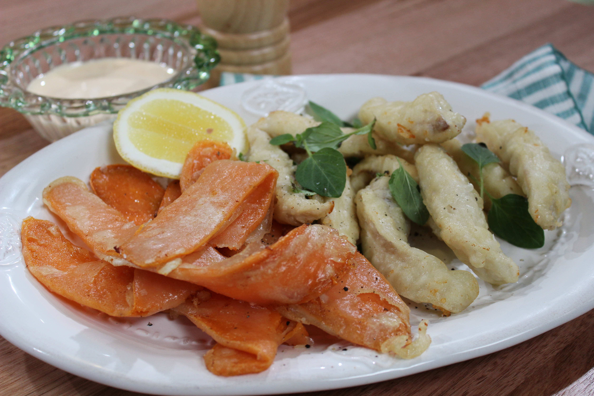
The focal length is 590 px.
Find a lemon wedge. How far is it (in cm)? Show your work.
Location: (173, 129)
Opposite edges: (113, 136), (243, 120)
Size in the image = sqrt((243 - 113)^2 + (136 - 120)^2) = 131 px
Real size: about 6.4 cm
Depth = focal length * real size / size in the image = 590 * 6.4 / 131 = 28.8 cm
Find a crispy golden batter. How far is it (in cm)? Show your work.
Location: (461, 217)
Opposite edges: (421, 148), (501, 283)
Size in the image = sqrt((501 - 421)^2 + (283 - 148)^2) = 157 px
Real size: about 6.6 cm
Depth = focal length * real size / size in the image = 590 * 6.6 / 157 = 24.8 cm
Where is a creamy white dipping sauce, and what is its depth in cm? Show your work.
Location: (99, 78)
Opposite edges: (27, 87), (174, 70)
Size in the image = sqrt((174 - 27)^2 + (87 - 70)^2) = 148 px
Real size: about 9.3 cm
Depth = focal length * real size / size in the image = 590 * 9.3 / 148 = 37.1 cm
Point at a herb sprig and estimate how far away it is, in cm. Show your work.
Location: (324, 154)
Opposite edges: (312, 191), (335, 116)
Size in the image = sqrt((335 - 312)^2 + (191 - 116)^2) = 78 px
Real size: about 3.6 cm
Depth = focal length * real size / size in the image = 590 * 3.6 / 78 = 27.2 cm
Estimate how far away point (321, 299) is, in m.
0.226
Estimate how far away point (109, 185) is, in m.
0.280
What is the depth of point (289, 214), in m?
0.257
